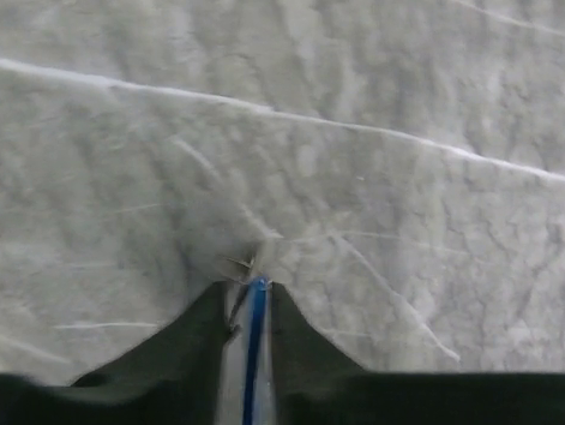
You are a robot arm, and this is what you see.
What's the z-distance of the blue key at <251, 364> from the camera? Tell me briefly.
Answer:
Estimated at 16 cm.
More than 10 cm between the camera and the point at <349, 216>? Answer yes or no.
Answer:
yes
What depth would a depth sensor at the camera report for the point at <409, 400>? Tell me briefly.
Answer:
The camera is 3 cm from the point at <409, 400>.
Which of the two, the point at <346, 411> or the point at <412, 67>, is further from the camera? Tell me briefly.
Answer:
The point at <412, 67> is further.
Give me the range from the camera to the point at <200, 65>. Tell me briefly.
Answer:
12 cm, roughly.
